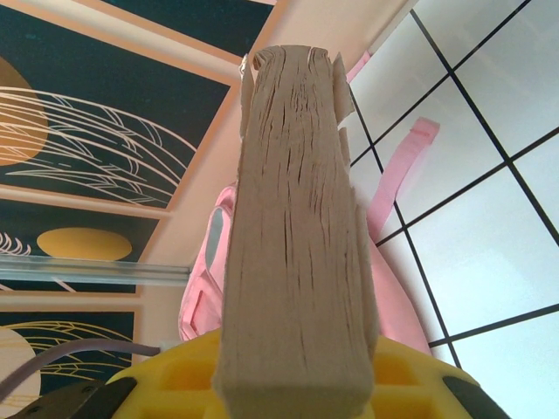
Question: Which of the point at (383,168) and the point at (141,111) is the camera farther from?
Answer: the point at (141,111)

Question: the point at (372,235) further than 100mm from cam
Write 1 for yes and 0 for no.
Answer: 1

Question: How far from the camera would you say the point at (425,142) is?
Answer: about 308mm

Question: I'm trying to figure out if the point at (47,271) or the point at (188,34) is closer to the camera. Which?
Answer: the point at (188,34)

